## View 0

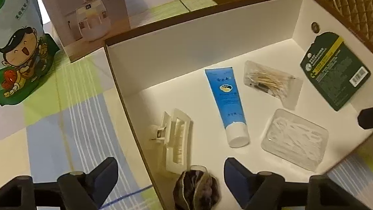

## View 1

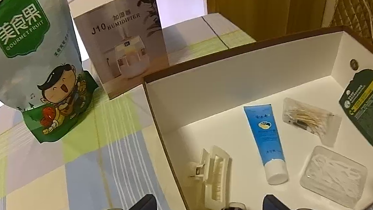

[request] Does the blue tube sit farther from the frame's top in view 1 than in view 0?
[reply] yes
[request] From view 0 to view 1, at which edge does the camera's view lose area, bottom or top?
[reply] bottom
